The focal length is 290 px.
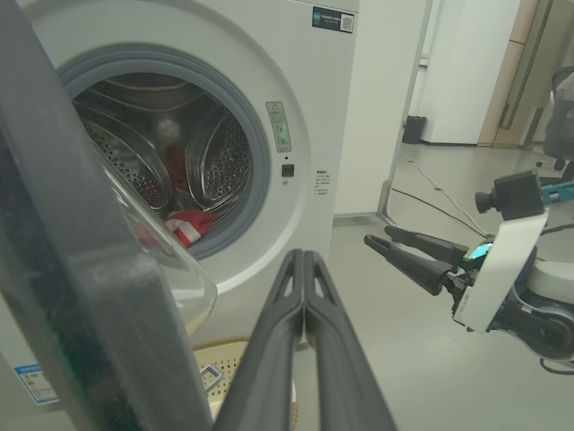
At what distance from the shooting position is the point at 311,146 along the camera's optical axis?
1.493 feet

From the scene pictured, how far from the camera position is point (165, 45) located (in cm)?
35.9

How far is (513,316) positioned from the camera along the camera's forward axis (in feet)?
0.561

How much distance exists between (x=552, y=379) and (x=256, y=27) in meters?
0.953

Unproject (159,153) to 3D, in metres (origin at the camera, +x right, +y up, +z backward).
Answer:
(-0.317, 0.155, -0.750)

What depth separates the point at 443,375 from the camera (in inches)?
25.09

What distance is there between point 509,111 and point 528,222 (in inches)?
143.96

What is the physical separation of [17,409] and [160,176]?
0.535m

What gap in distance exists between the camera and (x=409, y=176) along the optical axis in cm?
202.1

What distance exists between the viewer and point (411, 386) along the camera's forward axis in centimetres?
61.0

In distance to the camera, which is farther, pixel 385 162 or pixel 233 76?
pixel 385 162

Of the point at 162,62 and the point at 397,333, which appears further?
the point at 397,333

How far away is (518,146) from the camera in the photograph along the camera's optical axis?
3074 millimetres

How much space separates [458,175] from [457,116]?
1.057 m

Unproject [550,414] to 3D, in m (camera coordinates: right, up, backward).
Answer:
(0.554, -0.421, -0.552)

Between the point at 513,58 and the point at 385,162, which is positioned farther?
the point at 513,58

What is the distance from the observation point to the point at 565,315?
0.153m
